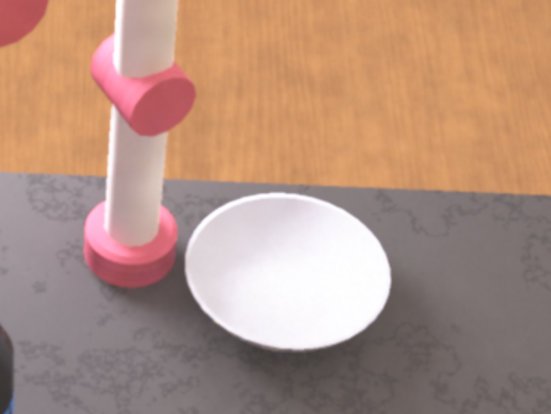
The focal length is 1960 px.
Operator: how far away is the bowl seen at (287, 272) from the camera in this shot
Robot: Roughly 1.56 meters.
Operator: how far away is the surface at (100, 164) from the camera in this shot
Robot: Roughly 2.71 meters.
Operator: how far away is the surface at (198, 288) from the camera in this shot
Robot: Roughly 1.51 meters.
